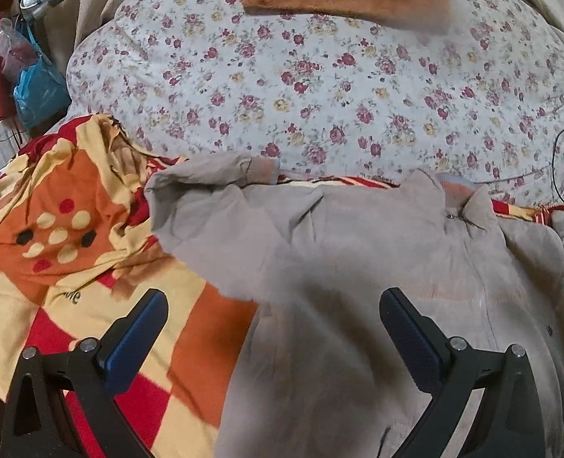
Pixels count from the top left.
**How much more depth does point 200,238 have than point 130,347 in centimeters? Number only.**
18.3

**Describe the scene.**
A grey garment lies spread over a colourful blanket with red, orange and yellow patches. Behind it is a pale fabric printed with small flowers, and a blue plastic bag hangs at the upper left. Black gripper fingers with blue inner surfaces reach in from the lower left and lower right.

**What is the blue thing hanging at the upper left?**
A plastic bag

